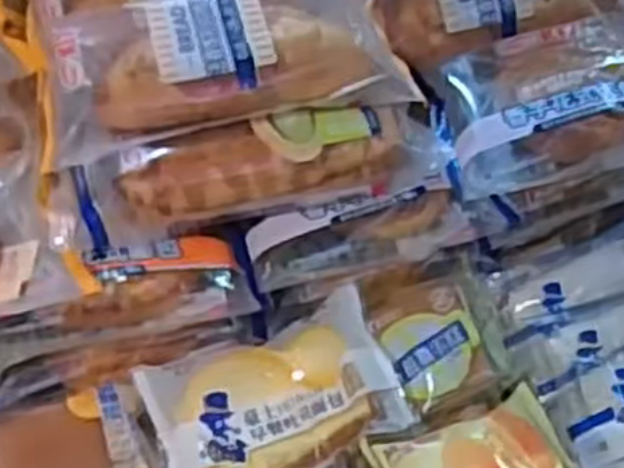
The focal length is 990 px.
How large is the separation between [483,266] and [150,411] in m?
0.225

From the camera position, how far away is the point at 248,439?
0.573 m

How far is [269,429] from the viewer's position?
57.5cm

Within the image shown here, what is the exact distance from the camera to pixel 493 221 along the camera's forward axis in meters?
0.605

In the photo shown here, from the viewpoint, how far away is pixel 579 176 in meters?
0.596

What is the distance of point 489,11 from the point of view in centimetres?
64.8

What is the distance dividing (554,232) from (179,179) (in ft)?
0.804

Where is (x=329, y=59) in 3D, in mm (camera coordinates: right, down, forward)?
(13, -101, 583)

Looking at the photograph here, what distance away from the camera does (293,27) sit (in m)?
0.593

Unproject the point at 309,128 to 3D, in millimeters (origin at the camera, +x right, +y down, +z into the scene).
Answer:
(1, -61, 579)

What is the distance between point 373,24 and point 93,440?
0.294 metres

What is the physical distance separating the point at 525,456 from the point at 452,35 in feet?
0.949

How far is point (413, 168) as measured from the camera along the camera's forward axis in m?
0.600

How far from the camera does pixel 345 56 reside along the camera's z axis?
591 millimetres

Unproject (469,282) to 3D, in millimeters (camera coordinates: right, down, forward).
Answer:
(101, 31, 622)

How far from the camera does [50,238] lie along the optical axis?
56.3 centimetres
